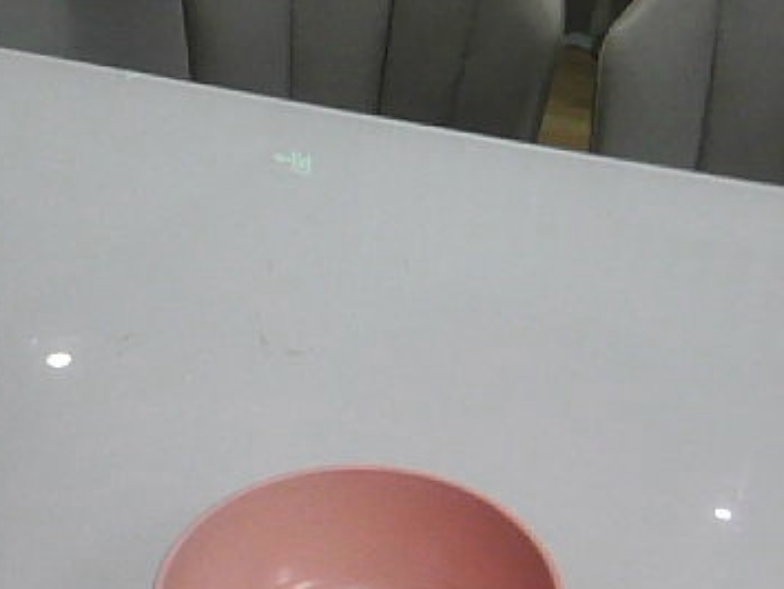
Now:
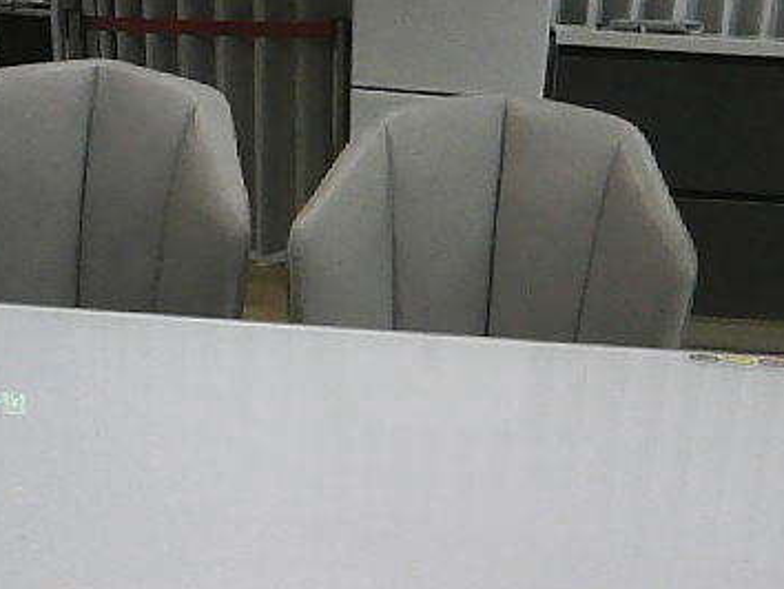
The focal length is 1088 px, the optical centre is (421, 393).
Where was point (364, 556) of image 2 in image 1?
[659, 439]
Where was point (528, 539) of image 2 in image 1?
out of view
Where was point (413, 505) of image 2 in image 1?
[714, 387]
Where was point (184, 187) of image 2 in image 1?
out of view
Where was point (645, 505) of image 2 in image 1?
out of view
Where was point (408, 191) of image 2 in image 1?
[741, 0]
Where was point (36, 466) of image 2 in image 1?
[349, 293]
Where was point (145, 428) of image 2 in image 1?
[449, 263]
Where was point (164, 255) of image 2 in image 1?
[470, 52]
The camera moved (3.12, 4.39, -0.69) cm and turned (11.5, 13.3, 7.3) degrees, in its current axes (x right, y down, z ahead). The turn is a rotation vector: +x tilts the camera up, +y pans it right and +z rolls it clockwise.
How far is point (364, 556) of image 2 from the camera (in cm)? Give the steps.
Same point in image 1: (659, 439)
Lens distortion: small
With the camera's turn undone = (659, 439) rotated by (-11.5, -13.3, -7.3) degrees = (423, 644)
Disparity in y = 644 - 556 = 88 px
Pixels from centre = 644 - 393 = 251 px
Depth = (focal length * move down - pixels from centre * move ahead) / disparity = (1088 * 4.39 - 251 * (-0.69)) / 88 = (4776.32 - (-173.19)) / 88 = 4949.51 / 88 = 56.2 cm
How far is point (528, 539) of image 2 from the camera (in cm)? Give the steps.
Same point in image 1: out of view, so can't triangulate
Estimated depth ~ 59.5 cm
